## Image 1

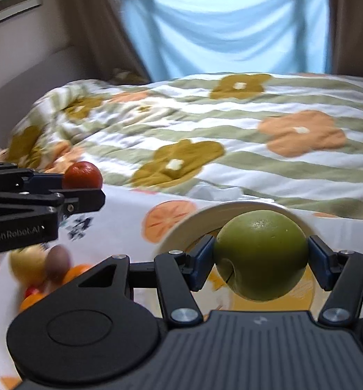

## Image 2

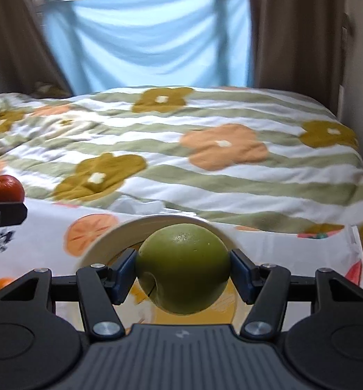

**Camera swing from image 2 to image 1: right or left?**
left

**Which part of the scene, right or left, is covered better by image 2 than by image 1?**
right

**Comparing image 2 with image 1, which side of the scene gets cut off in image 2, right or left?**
left

